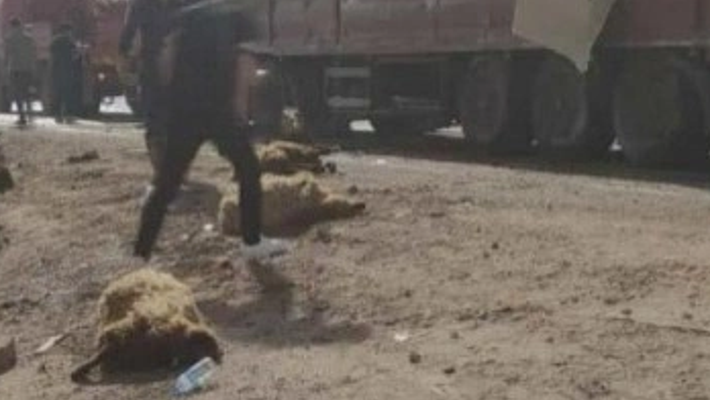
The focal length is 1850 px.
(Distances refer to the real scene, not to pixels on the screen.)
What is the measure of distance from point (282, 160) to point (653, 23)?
3387 mm

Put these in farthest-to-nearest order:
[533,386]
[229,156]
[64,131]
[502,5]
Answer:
[64,131], [502,5], [229,156], [533,386]

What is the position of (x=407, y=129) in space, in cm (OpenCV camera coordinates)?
(63, -85, 2249)

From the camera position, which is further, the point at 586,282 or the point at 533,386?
the point at 586,282

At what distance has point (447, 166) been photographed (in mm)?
17143

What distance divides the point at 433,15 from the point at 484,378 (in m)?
12.3

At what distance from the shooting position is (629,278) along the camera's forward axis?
843 cm

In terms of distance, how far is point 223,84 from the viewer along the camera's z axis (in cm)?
988

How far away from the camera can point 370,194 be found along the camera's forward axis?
12.5m

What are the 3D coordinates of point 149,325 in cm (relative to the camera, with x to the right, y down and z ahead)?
(-91, 56, 824)

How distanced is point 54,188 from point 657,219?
7.00m

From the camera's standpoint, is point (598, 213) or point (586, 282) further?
point (598, 213)

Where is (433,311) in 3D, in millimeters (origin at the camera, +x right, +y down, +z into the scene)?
(352, 499, 8329)

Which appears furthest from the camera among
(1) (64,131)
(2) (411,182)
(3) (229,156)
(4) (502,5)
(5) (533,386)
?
(1) (64,131)

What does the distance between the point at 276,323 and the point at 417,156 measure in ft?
35.8

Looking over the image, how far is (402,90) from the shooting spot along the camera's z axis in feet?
68.2

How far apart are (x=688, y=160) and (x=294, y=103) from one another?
915cm

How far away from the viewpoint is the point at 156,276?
8787 millimetres

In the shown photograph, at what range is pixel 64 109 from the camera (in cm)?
3242

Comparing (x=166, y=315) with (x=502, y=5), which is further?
(x=502, y=5)

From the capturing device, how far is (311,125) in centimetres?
2346

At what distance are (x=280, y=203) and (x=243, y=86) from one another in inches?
56.4

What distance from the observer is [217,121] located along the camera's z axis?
986 cm
